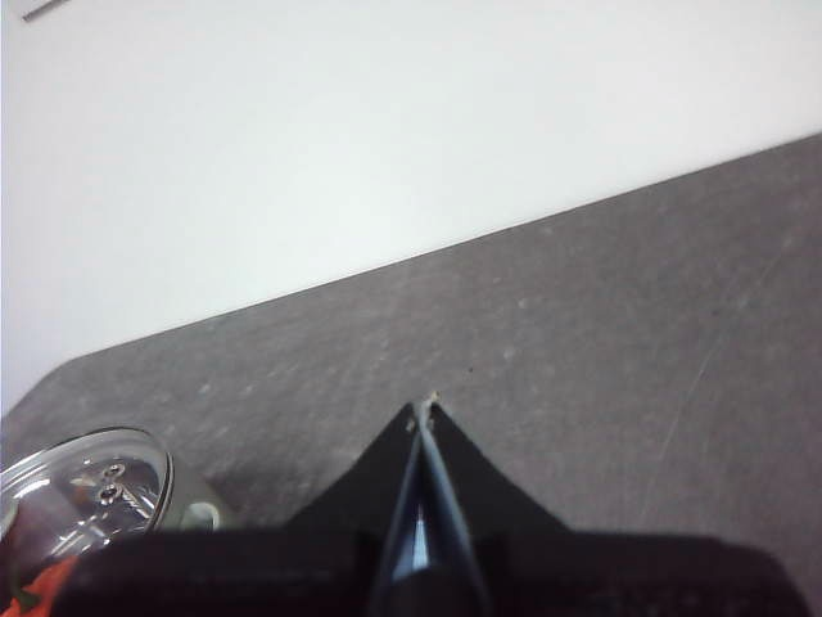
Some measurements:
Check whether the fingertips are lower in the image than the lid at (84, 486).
No.
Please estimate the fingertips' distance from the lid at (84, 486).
43.3 cm.
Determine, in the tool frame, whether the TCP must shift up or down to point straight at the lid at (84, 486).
Down.
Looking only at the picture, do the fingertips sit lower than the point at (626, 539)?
No.
